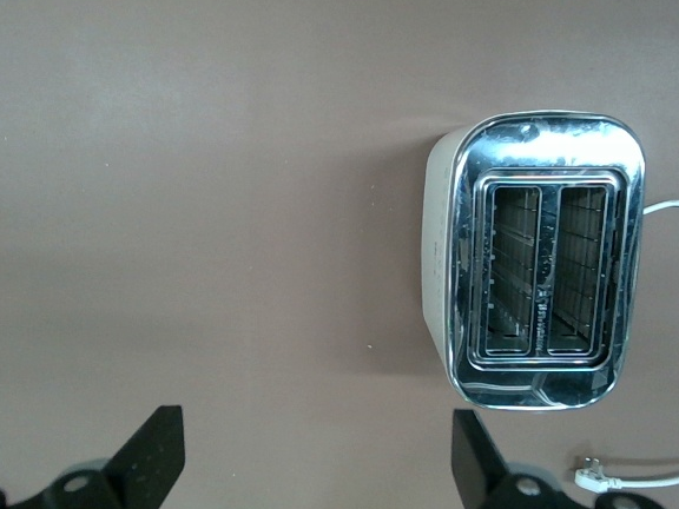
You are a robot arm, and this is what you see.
Of the surface at column 120, row 8 and the surface at column 531, row 158, the camera is closer to the surface at column 531, row 158.
When the surface at column 86, row 422 and the surface at column 494, row 67 are compared by camera distance, the farther is the surface at column 86, row 422.
The surface at column 475, row 423 and the surface at column 120, row 8 sit about 22 inches from each other.
distance from the surface at column 531, row 158 to the surface at column 86, row 422 is roughly 24 inches
The camera depth at the surface at column 475, row 423 is 5 inches.
